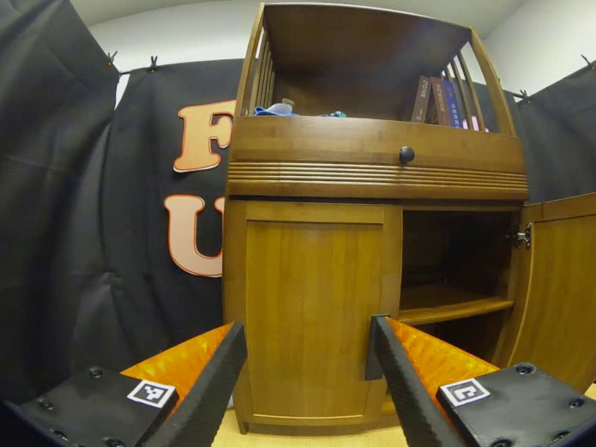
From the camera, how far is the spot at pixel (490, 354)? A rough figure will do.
427 millimeters
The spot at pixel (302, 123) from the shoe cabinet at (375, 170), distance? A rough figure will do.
141 millimeters
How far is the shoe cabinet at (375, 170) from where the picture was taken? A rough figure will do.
394 millimeters
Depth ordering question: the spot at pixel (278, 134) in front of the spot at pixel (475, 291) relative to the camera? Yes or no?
yes
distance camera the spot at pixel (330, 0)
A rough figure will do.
1686 millimeters
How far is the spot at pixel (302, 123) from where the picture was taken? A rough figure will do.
405 millimeters
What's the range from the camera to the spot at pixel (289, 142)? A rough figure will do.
402 millimeters
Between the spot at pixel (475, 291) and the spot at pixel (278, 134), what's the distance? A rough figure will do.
570 millimeters
